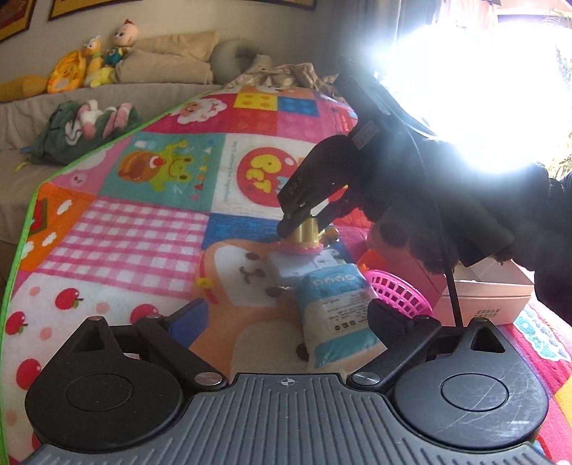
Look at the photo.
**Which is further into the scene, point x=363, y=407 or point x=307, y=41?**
Point x=307, y=41.

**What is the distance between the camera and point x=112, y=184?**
37.0 cm.

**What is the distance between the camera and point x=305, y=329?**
20.4 cm.

